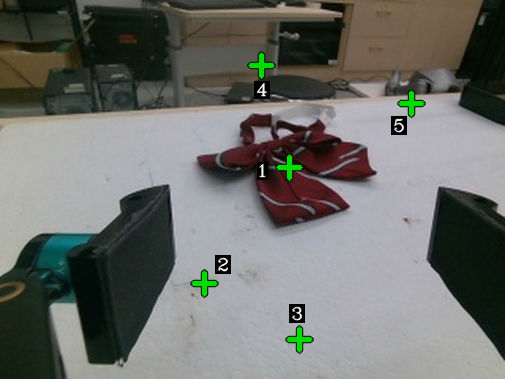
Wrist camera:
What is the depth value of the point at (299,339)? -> It's about 16.7 cm away.
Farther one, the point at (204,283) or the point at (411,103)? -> The more distant is the point at (411,103).
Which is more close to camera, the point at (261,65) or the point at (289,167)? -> That would be the point at (289,167).
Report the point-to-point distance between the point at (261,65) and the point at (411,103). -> Around 164.7 cm.
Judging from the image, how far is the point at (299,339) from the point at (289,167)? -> Around 14.6 cm, point to point.
